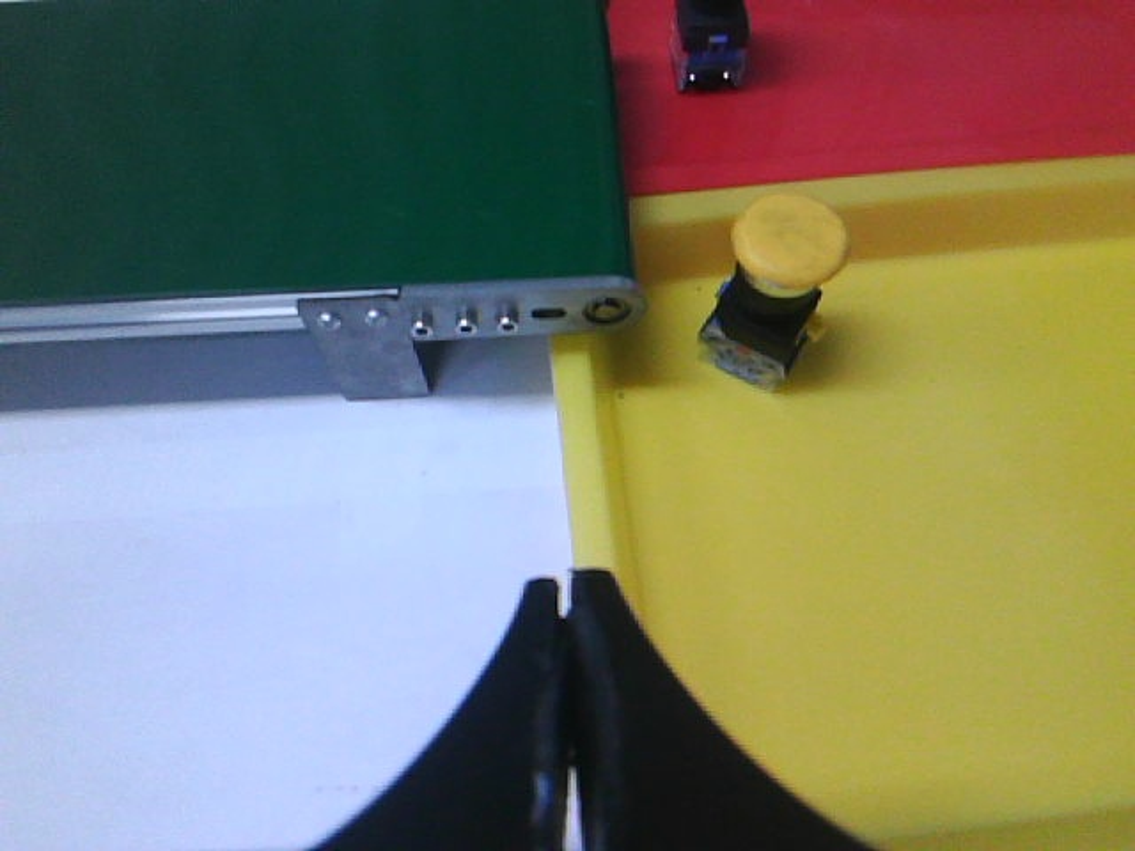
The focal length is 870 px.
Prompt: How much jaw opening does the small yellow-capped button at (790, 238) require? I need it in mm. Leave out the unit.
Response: 35

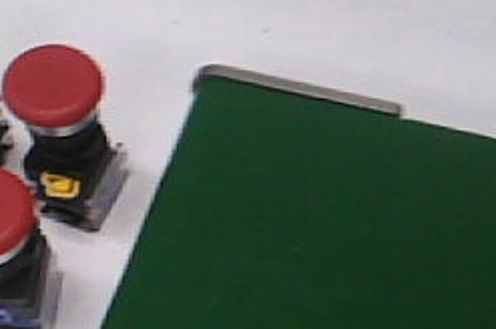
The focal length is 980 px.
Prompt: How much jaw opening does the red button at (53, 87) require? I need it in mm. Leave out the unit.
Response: 37

